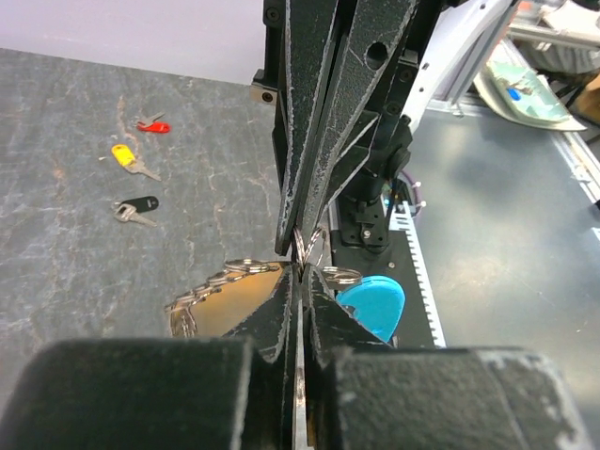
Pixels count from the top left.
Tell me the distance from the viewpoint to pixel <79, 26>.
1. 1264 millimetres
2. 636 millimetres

2.

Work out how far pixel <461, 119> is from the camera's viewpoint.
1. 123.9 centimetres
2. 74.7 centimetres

2.

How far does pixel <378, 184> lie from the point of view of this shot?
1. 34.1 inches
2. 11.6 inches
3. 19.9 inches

3.

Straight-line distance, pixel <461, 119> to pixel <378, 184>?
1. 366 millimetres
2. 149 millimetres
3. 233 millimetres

1.

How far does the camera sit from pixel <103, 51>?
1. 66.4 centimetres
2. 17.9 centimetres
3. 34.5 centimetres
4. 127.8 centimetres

1.

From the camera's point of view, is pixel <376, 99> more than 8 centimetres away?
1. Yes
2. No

1.

